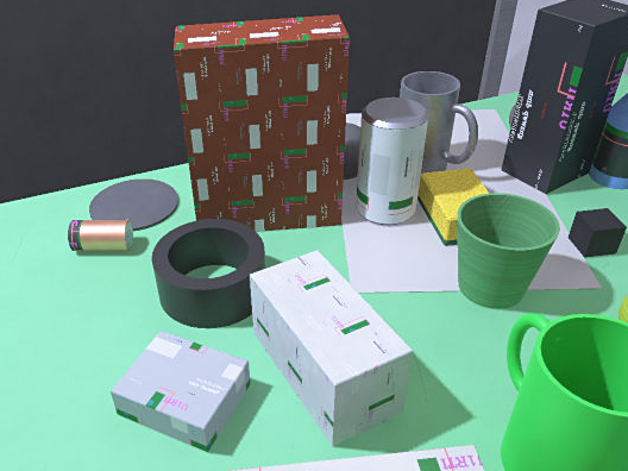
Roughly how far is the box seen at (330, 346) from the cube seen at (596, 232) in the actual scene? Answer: 327mm
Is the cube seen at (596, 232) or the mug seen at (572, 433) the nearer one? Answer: the mug
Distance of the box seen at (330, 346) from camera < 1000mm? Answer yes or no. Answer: yes
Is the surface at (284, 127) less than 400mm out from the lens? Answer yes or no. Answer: no
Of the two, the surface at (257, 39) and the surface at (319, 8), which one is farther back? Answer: the surface at (319, 8)
